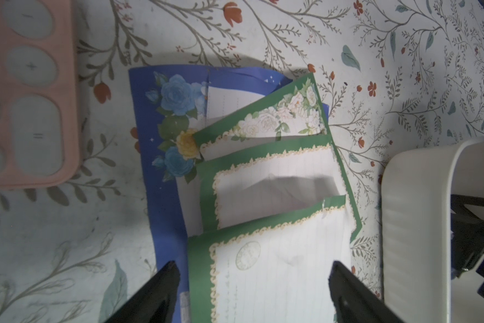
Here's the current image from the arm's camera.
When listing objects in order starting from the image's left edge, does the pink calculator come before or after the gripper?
before

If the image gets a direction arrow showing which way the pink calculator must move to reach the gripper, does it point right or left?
right

